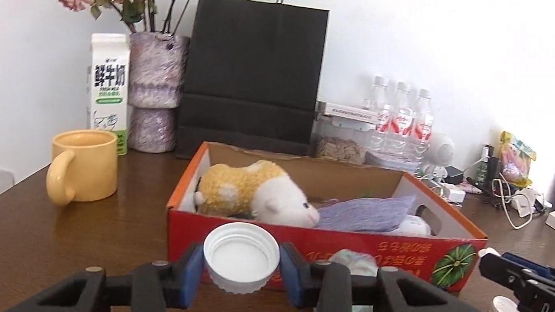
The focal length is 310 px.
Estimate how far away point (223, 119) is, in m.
0.58
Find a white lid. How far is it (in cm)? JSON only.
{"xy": [240, 253], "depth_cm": 13.6}
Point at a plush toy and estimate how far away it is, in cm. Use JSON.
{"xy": [261, 192], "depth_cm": 30.8}
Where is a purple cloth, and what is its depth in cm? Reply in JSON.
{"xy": [357, 214], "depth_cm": 27.9}
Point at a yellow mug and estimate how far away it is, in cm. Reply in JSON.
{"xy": [81, 173], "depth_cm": 35.3}
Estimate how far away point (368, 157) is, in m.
0.61
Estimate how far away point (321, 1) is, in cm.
59.7
